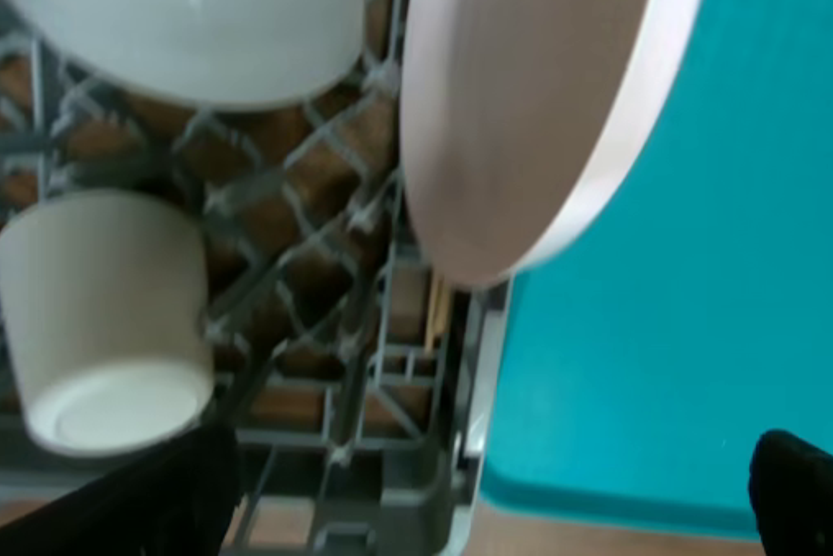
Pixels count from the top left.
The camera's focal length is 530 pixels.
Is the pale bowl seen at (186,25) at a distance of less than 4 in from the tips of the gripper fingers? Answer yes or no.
No
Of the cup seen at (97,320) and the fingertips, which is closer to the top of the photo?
The cup seen at (97,320)
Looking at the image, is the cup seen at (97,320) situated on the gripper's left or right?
Left
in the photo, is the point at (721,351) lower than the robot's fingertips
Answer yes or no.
No
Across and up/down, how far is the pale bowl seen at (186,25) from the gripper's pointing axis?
9.1 cm to the left, then 6.7 cm up
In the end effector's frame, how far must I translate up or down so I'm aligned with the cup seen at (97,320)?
2.7 cm down
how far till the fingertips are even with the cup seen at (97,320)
Roughly 8.5 cm
